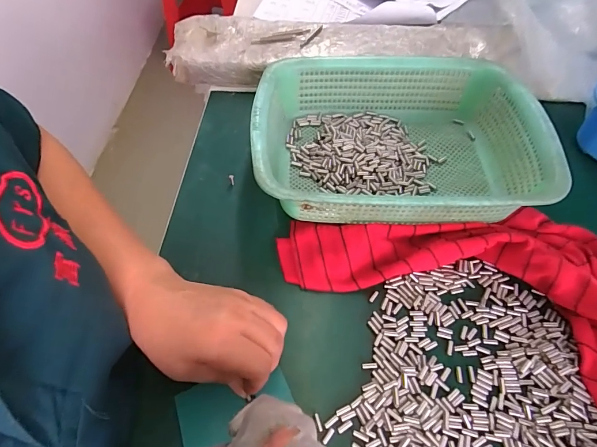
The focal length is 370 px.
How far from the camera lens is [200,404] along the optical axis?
30.5 centimetres

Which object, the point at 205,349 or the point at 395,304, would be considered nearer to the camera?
the point at 205,349

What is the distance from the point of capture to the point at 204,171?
17.05 inches

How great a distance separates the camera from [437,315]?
1.144 feet

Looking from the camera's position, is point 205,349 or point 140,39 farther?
point 140,39

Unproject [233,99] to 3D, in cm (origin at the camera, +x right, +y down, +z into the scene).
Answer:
(-8.8, -16.9, 49.9)

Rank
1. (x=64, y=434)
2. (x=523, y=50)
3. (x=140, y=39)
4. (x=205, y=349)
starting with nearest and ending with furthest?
(x=64, y=434)
(x=205, y=349)
(x=523, y=50)
(x=140, y=39)

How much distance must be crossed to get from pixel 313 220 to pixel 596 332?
0.27 m

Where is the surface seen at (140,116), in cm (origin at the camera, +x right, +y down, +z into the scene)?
(-71.6, -48.8, 166.6)

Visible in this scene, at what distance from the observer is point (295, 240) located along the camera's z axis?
1.244ft

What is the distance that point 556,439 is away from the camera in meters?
0.29

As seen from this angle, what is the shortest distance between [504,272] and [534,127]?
154mm

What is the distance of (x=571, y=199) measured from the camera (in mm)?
477

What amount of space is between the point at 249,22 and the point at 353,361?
0.48 m

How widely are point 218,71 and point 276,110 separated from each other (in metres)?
0.12

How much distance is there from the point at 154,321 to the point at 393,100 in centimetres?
38.3

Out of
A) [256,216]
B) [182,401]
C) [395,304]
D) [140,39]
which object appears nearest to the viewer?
[182,401]

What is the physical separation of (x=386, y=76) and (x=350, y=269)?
0.25 meters

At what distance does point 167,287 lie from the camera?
0.970 feet

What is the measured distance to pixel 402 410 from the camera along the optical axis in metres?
0.30

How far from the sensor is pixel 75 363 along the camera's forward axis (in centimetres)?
19.5

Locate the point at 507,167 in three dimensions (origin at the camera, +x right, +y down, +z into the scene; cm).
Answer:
(23.4, -6.2, 41.1)

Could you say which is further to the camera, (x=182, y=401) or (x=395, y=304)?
(x=395, y=304)
